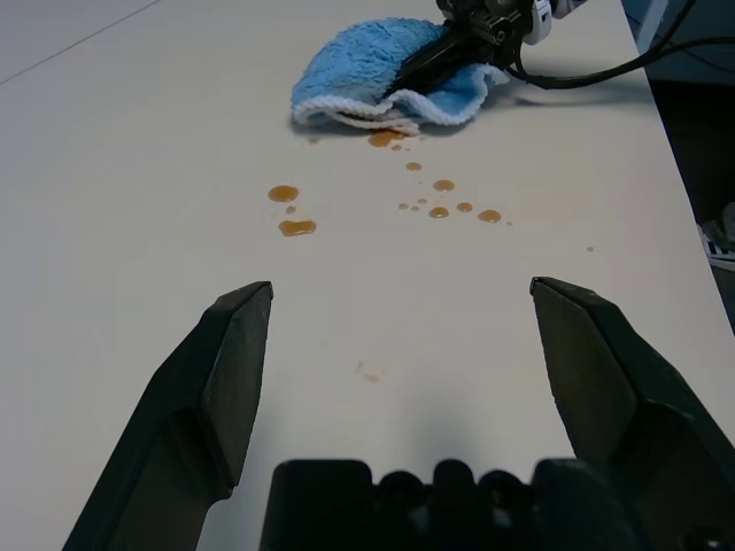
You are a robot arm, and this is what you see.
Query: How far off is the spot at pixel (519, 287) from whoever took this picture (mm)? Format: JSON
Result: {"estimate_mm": 260}
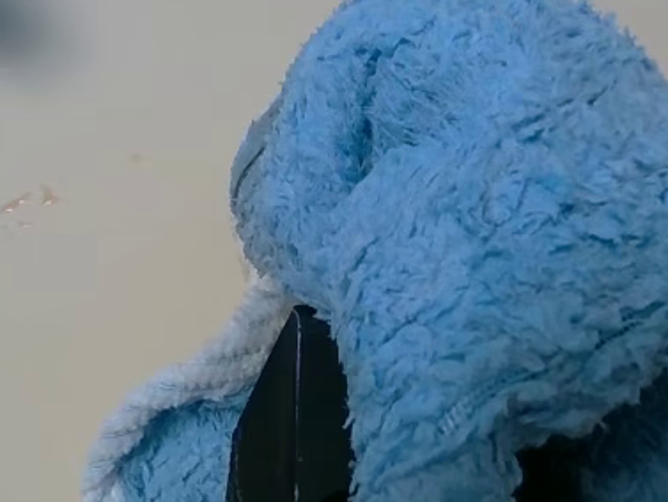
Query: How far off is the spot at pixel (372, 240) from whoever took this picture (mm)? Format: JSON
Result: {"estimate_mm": 88}
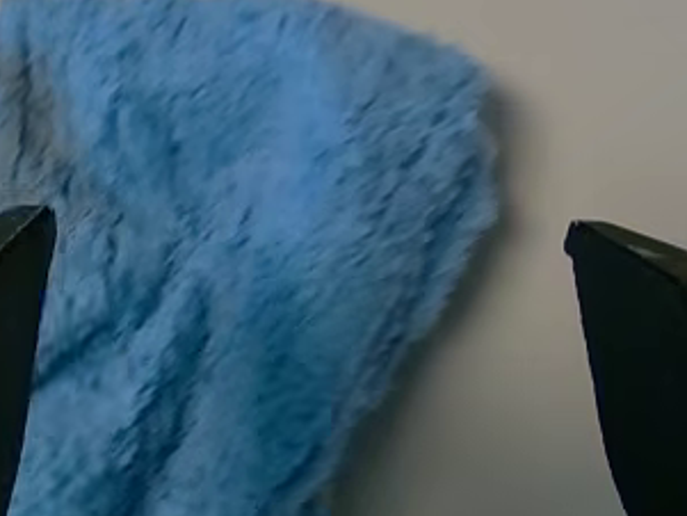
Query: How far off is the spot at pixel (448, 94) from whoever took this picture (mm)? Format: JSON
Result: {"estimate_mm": 194}
